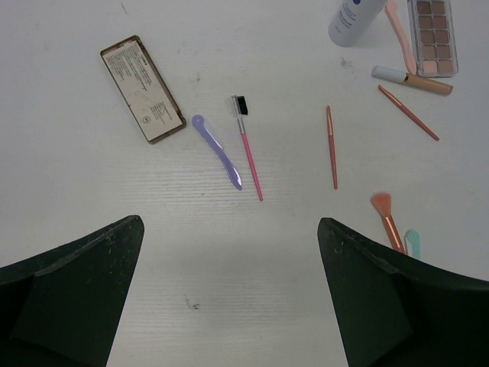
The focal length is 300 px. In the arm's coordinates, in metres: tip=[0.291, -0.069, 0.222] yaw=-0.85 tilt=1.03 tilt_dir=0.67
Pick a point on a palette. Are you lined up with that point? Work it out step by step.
Palette: pixel (430, 15)
Where the gripper would land if it went straight down: (222, 227)
Gap right in the picture ≈ 0.274 m
Gap up in the picture ≈ 0.282 m
Picture right, in the arm's axes = (cos(yaw), sin(yaw)) = (cos(-0.85), sin(-0.85)) = (0.660, -0.751)
Picture up, in the arm's axes = (-sin(yaw), cos(yaw)) = (0.751, 0.660)
Move = gap right · picture right + gap up · picture up = 0.274 · (0.660, -0.751) + 0.282 · (0.751, 0.660) = (0.393, -0.020) m
Goal = tip + move = (0.291, -0.069) + (0.393, -0.020) = (0.684, -0.089) m
Length of the move = √(0.393² + (-0.020)²) = 0.394 m
Lined up (within 0.02 m)? 0.394 ≥ 0.02, so no
